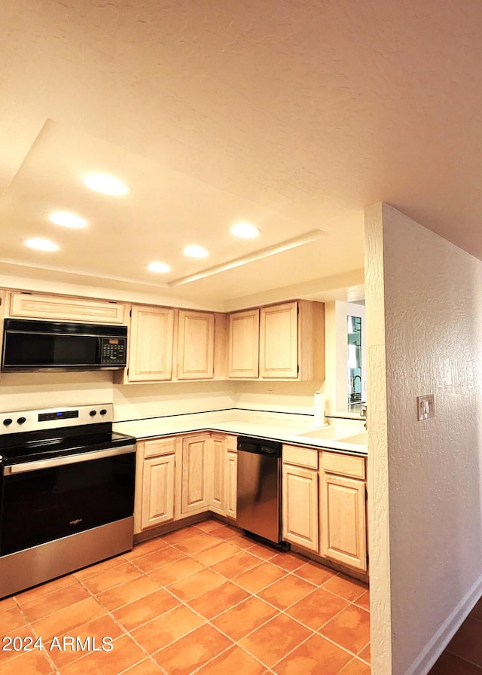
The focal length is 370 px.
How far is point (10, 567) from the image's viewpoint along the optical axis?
7.80ft

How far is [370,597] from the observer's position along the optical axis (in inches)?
61.4

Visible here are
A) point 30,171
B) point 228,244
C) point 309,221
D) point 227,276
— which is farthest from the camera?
point 227,276

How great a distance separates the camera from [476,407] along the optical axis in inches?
97.3

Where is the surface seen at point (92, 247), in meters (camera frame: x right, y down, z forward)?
(-0.94, -0.57, 2.37)

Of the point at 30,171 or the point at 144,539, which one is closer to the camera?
the point at 30,171

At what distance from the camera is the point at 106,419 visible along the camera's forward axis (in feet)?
11.1

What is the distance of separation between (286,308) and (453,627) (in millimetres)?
2449

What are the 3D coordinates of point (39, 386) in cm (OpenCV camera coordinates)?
(-165, 40, 307)

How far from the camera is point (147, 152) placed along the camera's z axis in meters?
1.26

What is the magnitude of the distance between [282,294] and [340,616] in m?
2.39

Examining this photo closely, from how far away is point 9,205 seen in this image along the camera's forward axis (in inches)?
69.9

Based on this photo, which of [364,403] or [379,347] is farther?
[364,403]

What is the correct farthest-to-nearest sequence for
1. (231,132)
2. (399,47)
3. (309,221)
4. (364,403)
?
(364,403) > (309,221) > (231,132) > (399,47)

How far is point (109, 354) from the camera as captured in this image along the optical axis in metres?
3.22

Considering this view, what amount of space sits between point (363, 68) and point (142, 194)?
104 centimetres

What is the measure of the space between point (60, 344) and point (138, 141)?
2187 mm

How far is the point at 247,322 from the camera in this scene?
3.88 m

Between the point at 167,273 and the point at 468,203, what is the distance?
6.94ft

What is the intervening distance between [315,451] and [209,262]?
157cm

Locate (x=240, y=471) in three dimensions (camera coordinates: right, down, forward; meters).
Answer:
(0.00, 1.16, 3.24)

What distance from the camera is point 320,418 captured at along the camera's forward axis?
336cm

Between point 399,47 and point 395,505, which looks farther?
point 395,505
